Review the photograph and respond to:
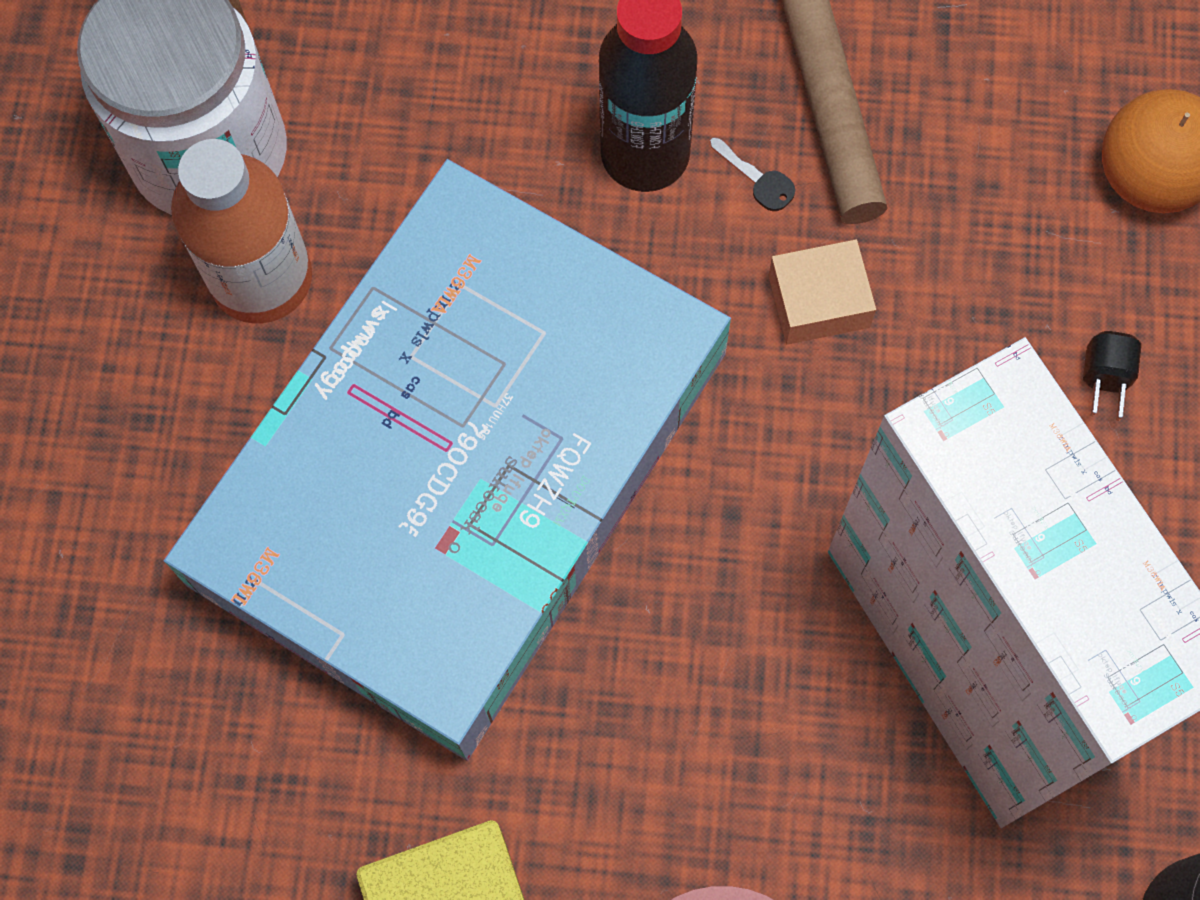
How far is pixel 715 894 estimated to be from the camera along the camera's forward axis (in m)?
0.826

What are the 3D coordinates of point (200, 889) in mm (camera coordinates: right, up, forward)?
(-187, -206, 876)

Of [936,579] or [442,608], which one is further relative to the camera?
[442,608]

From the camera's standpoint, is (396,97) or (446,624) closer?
(446,624)

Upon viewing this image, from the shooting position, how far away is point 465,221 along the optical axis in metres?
0.923

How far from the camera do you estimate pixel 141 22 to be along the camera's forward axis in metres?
0.887

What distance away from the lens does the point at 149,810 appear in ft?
2.911

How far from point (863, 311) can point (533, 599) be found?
0.739ft

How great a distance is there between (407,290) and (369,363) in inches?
1.64

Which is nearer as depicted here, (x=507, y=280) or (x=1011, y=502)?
(x=1011, y=502)

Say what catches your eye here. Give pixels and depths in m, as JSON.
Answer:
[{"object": "bottle", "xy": [647, 95], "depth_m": 0.888}, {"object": "box", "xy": [1019, 583], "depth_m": 0.702}]

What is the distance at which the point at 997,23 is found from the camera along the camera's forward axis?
1013 mm

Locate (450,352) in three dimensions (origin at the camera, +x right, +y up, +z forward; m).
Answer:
(-0.072, 0.047, 0.902)

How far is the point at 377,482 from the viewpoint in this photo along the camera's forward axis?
0.882 meters

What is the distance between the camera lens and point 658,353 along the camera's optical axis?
90.1cm

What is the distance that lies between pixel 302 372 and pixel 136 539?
0.403 feet

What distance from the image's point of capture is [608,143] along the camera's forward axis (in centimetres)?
95.3

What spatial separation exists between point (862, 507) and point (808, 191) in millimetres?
229
